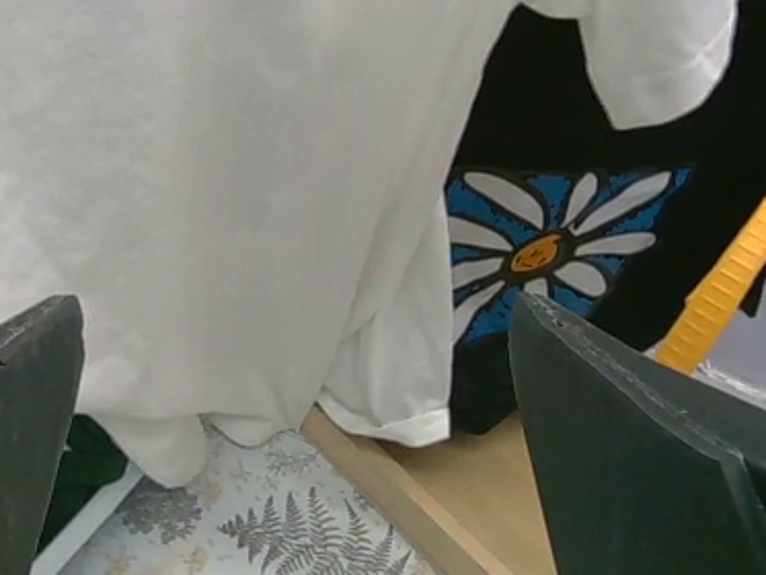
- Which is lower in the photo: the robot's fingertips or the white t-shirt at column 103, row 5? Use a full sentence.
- The robot's fingertips are lower in the photo.
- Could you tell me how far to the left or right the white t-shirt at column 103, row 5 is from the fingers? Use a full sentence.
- For the fingers to line up with the white t-shirt at column 103, row 5, the hand should shift 7.9 cm left.
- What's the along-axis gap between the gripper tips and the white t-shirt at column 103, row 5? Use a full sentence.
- Along the gripper's pointing direction, the white t-shirt at column 103, row 5 lies ahead of the fingertips by 18.6 cm.
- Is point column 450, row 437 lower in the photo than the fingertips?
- Yes.
